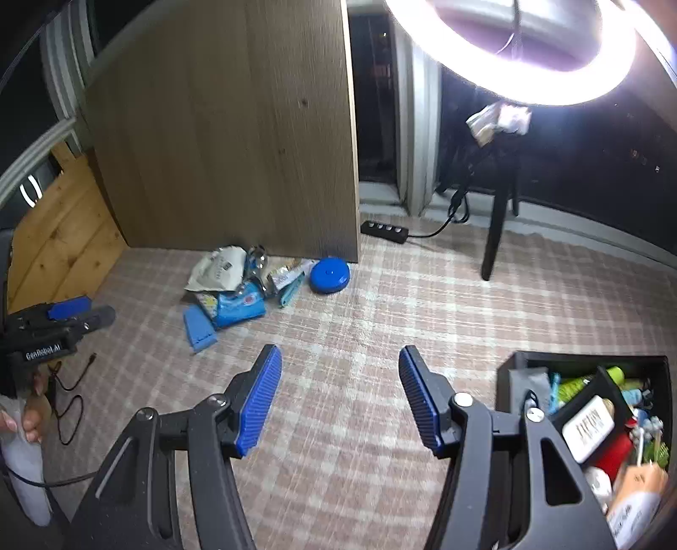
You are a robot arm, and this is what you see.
Q1. From the camera's viewpoint, is the spot at <244, 169> closer in than the spot at <270, 483>? Format: JSON
A1. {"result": false}

Q2. Determine whether the spot at <259, 333> or the spot at <413, 211> is closer to the camera. Format: JSON
A2. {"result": "spot at <259, 333>"}

Q3. Depth ordering question: the spot at <362, 229> in front of the spot at <353, 369> relative to the camera? Format: JSON
A3. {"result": false}

Q4. How far is it from the spot at <413, 211> over to the spot at <362, 229>, in inches? Format: JSON
A4. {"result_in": 3.3}

